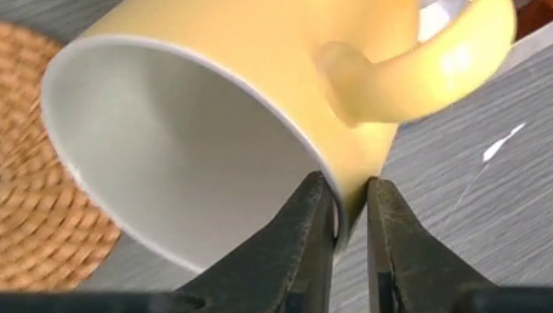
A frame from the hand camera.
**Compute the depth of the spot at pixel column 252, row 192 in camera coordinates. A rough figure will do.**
The camera is 18cm from the spot at pixel column 252, row 192.

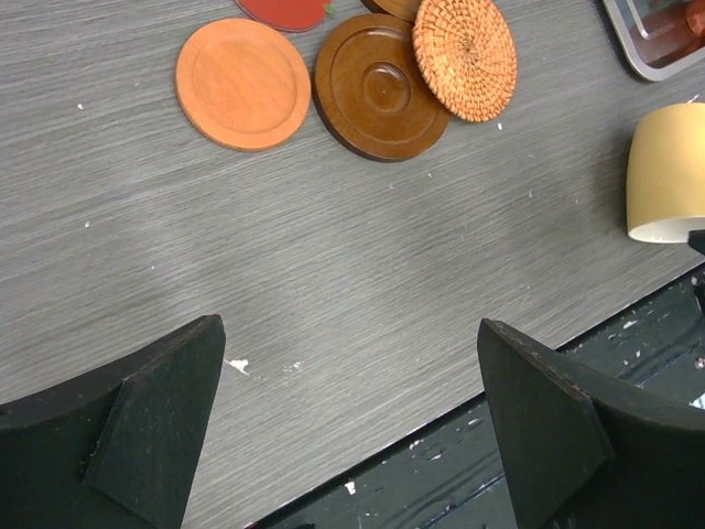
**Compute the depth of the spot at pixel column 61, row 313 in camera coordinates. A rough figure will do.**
The camera is 28cm from the spot at pixel column 61, row 313.

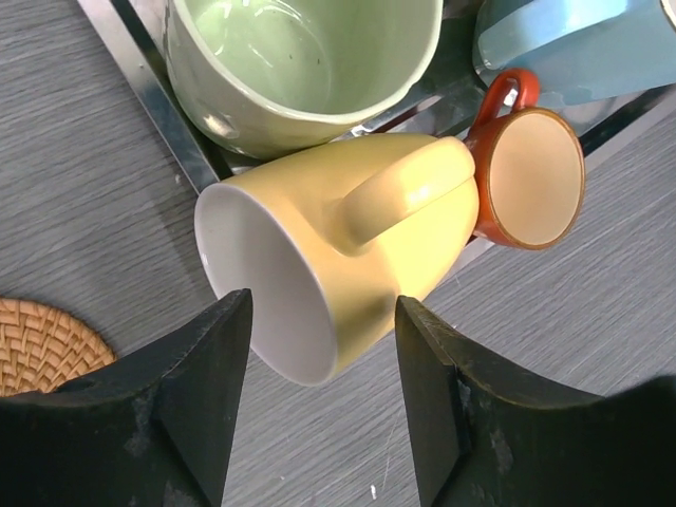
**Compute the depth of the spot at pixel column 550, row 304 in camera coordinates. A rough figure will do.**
The camera is 29cm from the spot at pixel column 550, row 304.

